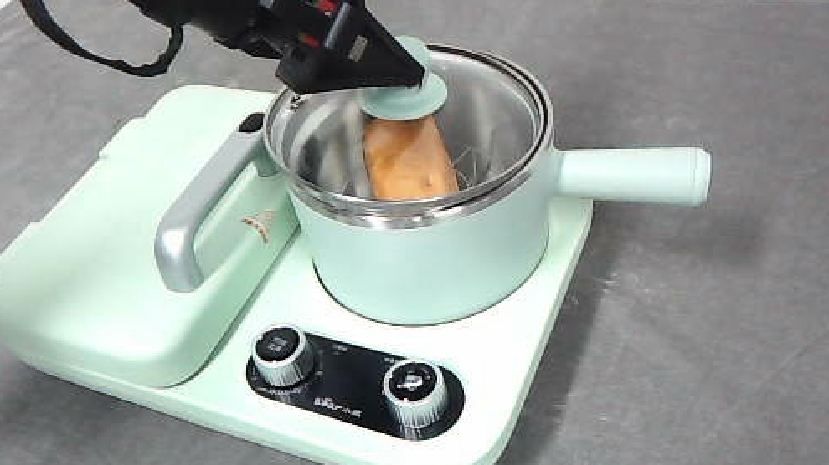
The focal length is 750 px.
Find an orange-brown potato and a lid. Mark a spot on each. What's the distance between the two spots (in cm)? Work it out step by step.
Orange-brown potato: pixel (409, 166), depth ≈ 41.4 cm
Lid: pixel (494, 121), depth ≈ 45.6 cm
Difference across the image ≈ 6.5 cm
Depth difference = 45.6 - 41.4 = 4.2 cm
Straight-line distance = sqrt(difference across the image^2 + depth difference^2) = sqrt(6.5^2 + 4.2^2) = 7.7 cm
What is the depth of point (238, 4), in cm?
34.9
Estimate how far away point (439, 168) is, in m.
0.419
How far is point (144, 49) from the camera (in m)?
0.847
